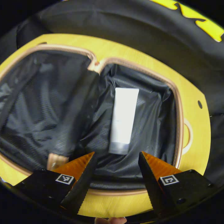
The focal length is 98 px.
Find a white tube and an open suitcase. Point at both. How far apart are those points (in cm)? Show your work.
White tube: at (123, 120), depth ≈ 21.2 cm
Open suitcase: at (177, 124), depth ≈ 21.5 cm
Offset across the image ≈ 13.6 cm
Depth offset = 21.5 − 21.2 = 0.3 cm
Distance = √(offset across the image² + depth offset²) = √(13.6² + 0.3²) = 13.6 cm
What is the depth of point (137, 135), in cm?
23.7
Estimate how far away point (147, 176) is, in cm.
8.6
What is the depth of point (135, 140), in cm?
23.3
